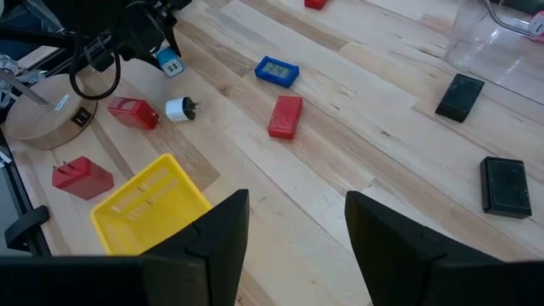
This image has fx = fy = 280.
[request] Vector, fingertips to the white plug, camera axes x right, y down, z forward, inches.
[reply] (-5.8, -3.4, 11.8)
